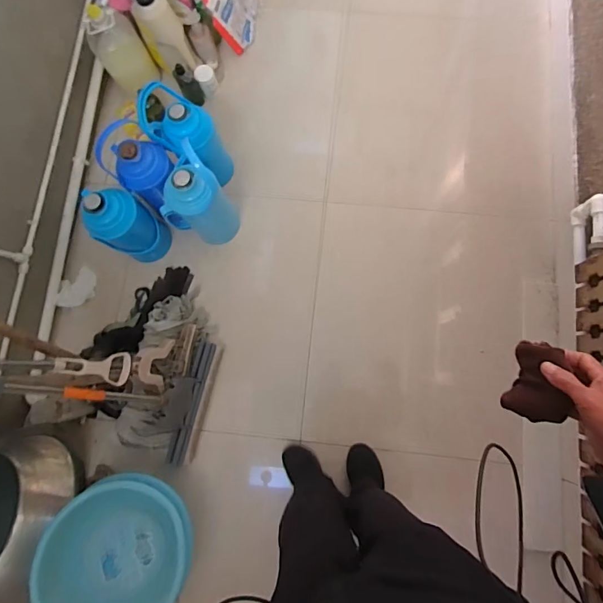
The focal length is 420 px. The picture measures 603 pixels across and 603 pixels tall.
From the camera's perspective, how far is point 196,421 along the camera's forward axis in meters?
1.297

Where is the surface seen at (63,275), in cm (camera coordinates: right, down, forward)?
(-75.9, -9.2, 138.1)

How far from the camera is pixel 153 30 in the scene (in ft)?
4.187

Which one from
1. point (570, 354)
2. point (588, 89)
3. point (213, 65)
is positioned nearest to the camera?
point (570, 354)

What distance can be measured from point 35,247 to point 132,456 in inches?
26.34

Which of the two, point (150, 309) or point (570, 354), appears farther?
point (150, 309)

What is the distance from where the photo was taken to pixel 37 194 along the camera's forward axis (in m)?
1.254

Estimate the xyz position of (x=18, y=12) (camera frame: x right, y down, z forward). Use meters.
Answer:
(-0.801, -0.824, 1.162)

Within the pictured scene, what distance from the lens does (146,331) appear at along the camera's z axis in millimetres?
1296

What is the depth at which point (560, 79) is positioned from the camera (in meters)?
1.339

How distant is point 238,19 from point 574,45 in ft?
3.701

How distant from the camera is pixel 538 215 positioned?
1.402 meters

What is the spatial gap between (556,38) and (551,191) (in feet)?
1.804

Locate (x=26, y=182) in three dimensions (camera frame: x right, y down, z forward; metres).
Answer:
(-0.797, -0.350, 1.232)

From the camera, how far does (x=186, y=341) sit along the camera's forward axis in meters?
1.308

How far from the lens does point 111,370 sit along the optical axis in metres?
1.055

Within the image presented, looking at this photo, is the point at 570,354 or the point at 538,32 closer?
the point at 570,354

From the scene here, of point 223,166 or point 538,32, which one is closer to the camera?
point 223,166

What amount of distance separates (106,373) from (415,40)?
2.025m

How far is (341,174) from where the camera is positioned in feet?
4.688

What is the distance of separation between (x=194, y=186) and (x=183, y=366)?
21.18 inches

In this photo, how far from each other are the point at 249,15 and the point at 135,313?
3.723ft

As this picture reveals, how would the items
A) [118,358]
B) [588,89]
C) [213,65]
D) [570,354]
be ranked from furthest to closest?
[213,65] > [588,89] > [118,358] > [570,354]
